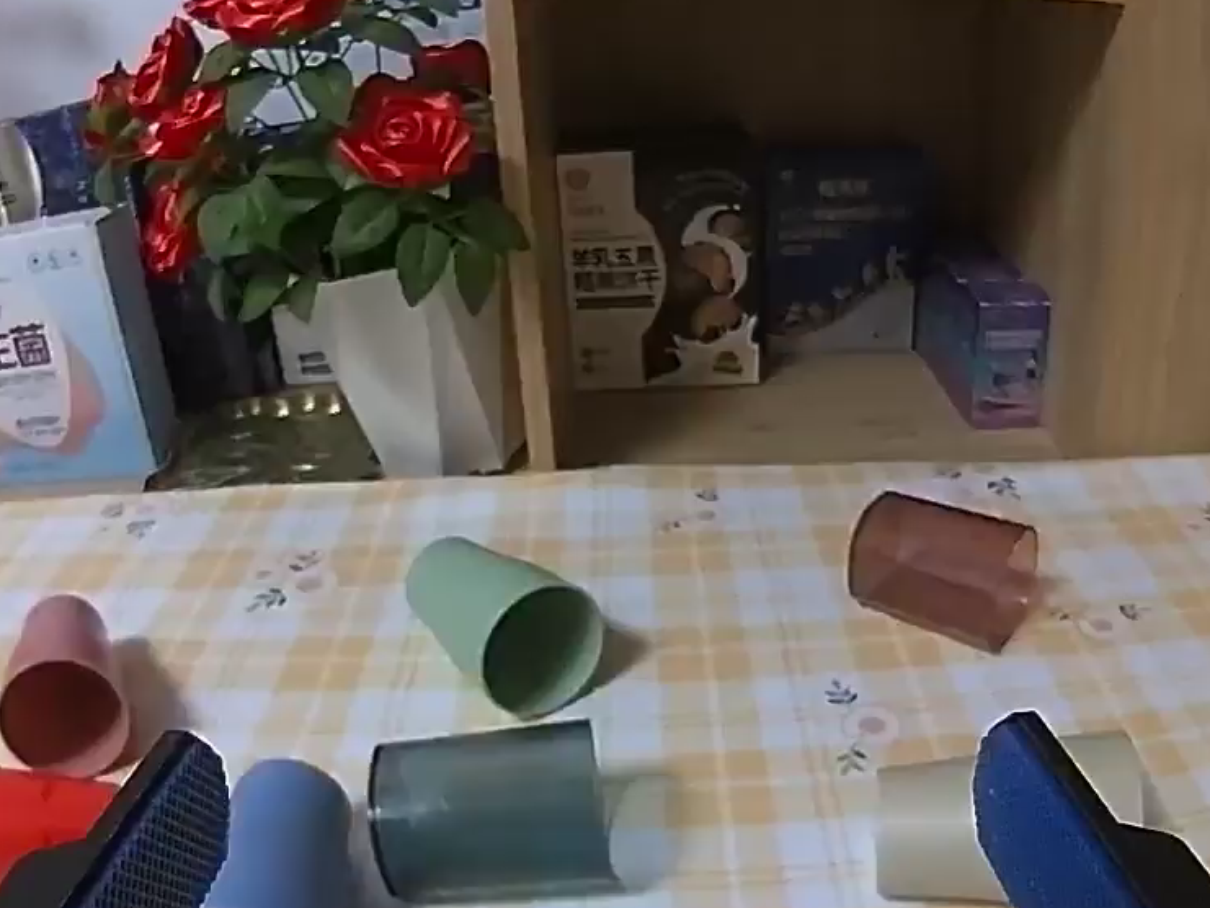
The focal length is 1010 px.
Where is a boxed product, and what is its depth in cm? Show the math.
Position in the image: (658, 219)
Opposite edges: (656, 142), (670, 384)
Size in pixels = sqrt((670 - 656)^2 + (384 - 142)^2) = 242 px
Actual size: about 21.7 cm
Distance from the camera = focal length * actual size / size in pixels = 1010 * 21.7 / 242 = 90.6 cm
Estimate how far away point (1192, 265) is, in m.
0.635
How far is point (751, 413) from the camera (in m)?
0.864
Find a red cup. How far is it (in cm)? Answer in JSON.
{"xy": [15, 809], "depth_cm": 36.6}
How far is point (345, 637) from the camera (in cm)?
57.0
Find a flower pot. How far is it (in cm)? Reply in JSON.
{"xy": [423, 374], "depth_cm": 71.4}
